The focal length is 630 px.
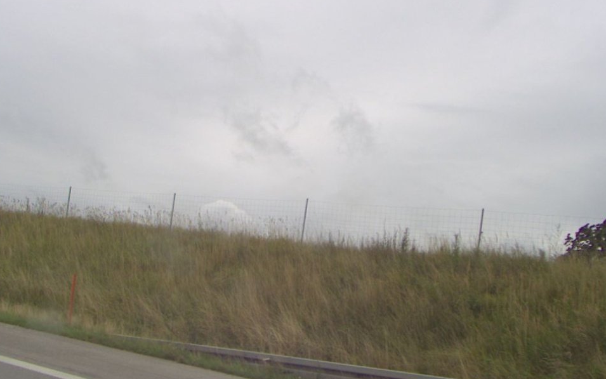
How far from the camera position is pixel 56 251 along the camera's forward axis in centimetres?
2106

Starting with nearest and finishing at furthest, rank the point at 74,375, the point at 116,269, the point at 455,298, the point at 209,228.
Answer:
the point at 74,375, the point at 455,298, the point at 116,269, the point at 209,228

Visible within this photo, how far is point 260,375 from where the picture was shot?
387 inches

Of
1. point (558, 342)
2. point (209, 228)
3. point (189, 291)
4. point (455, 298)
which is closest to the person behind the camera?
point (558, 342)

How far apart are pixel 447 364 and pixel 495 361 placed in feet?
3.04

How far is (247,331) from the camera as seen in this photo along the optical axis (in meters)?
14.8

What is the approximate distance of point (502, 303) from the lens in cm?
1430

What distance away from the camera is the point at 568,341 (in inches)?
507

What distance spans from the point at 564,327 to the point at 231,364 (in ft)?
23.7

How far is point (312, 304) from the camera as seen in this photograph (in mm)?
15787

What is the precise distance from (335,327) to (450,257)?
11.8 ft

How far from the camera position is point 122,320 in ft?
53.2

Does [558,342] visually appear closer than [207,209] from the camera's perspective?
Yes

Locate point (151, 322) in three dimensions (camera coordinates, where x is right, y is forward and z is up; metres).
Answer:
(-3.97, 15.87, -3.30)

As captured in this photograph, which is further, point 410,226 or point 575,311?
point 410,226

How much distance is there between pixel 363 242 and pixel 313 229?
1.63 meters

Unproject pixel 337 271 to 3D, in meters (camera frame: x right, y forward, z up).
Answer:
(0.95, 17.39, -2.19)

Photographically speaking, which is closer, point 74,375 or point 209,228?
point 74,375

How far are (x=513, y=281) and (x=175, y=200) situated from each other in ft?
39.6

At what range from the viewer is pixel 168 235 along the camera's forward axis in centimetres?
2076

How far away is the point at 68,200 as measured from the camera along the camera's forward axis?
79.9ft

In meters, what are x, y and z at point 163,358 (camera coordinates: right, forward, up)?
(-2.45, 10.59, -2.83)

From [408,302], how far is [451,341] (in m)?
1.59
